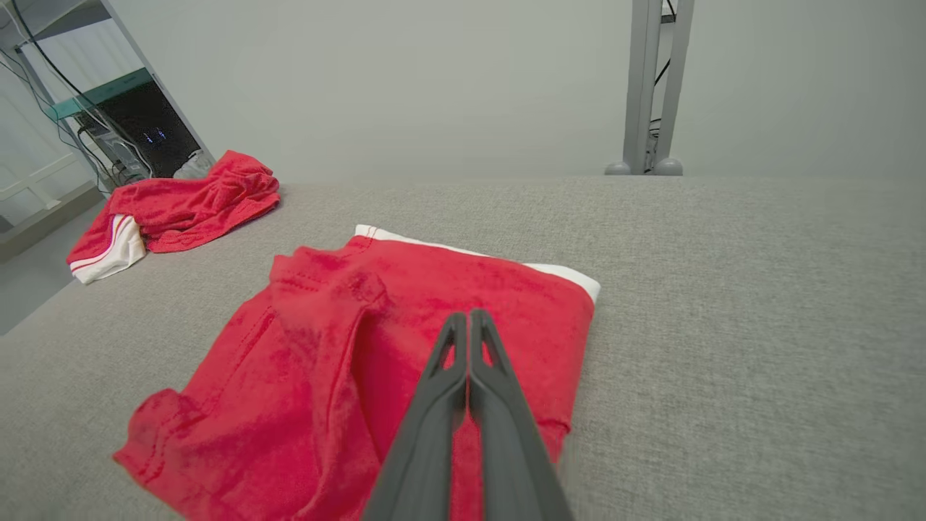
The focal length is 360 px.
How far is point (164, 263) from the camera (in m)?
0.347
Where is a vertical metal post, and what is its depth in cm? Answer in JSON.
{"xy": [641, 78], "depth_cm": 47.6}
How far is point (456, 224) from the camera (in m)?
0.285
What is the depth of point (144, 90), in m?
1.264
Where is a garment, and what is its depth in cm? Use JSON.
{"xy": [162, 215], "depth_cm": 37.2}
